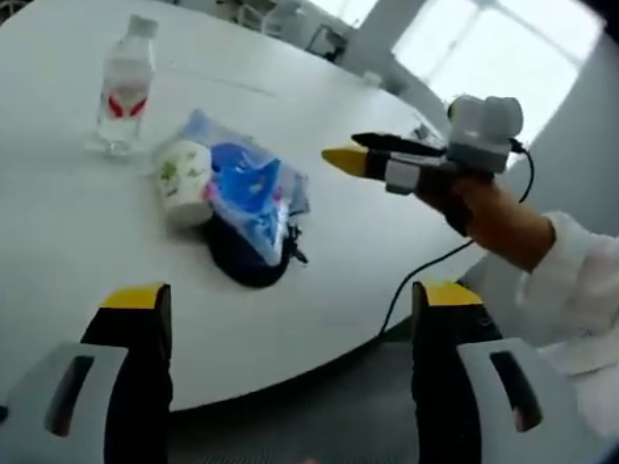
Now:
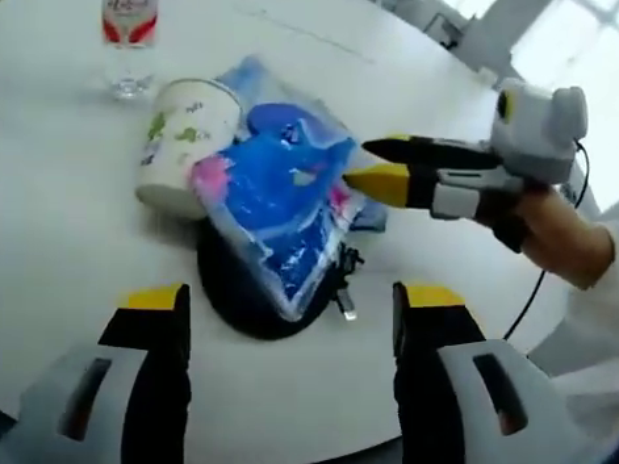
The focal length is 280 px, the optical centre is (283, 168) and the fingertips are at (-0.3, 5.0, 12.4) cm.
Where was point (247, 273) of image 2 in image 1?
[243, 244]
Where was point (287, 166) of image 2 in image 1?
[244, 182]
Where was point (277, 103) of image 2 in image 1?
[221, 144]
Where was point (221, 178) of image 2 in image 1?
[218, 193]
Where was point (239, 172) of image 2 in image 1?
[224, 189]
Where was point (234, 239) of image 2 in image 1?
[236, 223]
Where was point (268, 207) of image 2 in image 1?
[245, 205]
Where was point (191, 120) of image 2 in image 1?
[191, 163]
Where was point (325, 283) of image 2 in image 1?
[284, 247]
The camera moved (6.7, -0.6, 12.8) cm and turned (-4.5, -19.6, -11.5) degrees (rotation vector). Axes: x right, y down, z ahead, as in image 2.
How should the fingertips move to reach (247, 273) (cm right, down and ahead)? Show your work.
In image 1: (243, 244)
Lens distortion: small
Without the rotation = (243, 244) rotated by (4.5, 19.6, 11.5) degrees = (327, 221)
Disparity in x = 327 - 247 = 80 px
Pixels from centre = 327 - 283 = 44 px
Depth = (focal length * move right - pixels from centre * move ahead) / disparity = (280 * 6.7 - 44 * 12.8) / 80 = (1876 - 563.2) / 80 = 1312.8 / 80 = 16.4 cm
Right of the camera ≈ -2.2 cm
Down from the camera ≈ 6.6 cm
From the fingertips = (right, down, depth) - fingertips = (-2.2, 6.6, 16.4) - (-0.3, 5.0, 12.4) = (-1.9, 1.6, 4.0) cm
If I closed now, would that point be between the fingertips? no
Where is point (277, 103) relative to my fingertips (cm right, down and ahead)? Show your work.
In image 1: (221, 144)
Lens distortion: small
Without the rotation = (221, 144) rotated by (4.5, 19.6, 11.5) degrees = (325, 120)
Disparity in x = 325 - 277 = 48 px
Pixels from centre = 325 - 283 = 42 px
Depth = (focal length * move right - pixels from centre * move ahead) / disparity = (280 * 6.7 - 42 * 12.8) / 48 = (1876 - 537.6) / 48 = 1338.4 / 48 = 27.9 cm
Right of the camera ≈ -0.5 cm
Down from the camera ≈ -6.7 cm
From the fingertips = (right, down, depth) - fingertips = (-0.5, -6.7, 27.9) - (-0.3, 5.0, 12.4) = (-0.2, -11.7, 15.5) cm
If I closed now, would that point be between the fingertips? no
